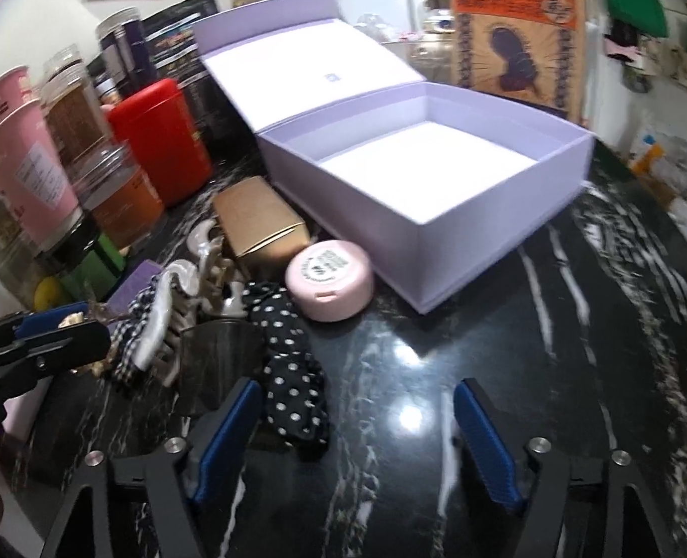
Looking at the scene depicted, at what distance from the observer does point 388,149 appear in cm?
29.7

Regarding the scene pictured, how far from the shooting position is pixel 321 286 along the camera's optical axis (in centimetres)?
15.8

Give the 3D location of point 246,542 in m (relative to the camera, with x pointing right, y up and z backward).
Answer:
(-0.044, -0.113, -0.094)

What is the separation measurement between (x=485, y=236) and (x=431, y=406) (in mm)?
92

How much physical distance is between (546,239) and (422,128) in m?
0.21

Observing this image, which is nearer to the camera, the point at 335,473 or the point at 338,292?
the point at 335,473

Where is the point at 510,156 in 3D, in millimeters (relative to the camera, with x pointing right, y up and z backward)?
(163, 124, -257)

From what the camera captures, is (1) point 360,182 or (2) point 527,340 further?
(1) point 360,182

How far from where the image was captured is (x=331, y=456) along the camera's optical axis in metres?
0.12

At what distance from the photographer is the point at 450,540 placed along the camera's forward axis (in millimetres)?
83

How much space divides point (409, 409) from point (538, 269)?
0.12m

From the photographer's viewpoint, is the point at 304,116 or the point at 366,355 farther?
the point at 304,116

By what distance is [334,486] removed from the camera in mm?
109

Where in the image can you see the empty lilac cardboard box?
[465, 194]

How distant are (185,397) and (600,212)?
0.31 m

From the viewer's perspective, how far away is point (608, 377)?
0.352ft

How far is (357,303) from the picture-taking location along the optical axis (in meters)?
0.16

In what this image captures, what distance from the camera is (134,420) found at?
144 mm
